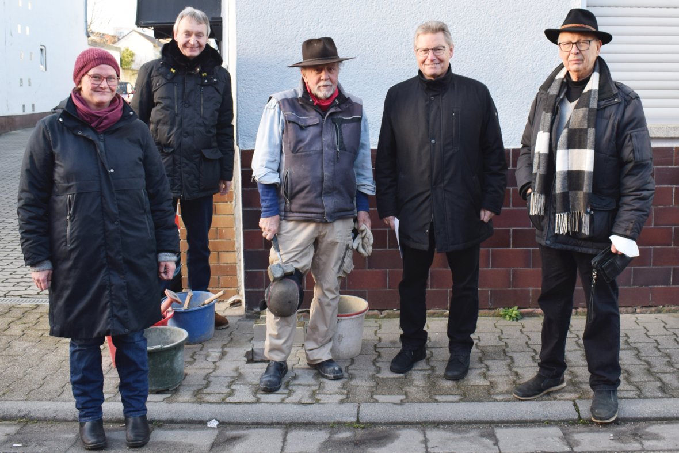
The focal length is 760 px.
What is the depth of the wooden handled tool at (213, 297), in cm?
523.8
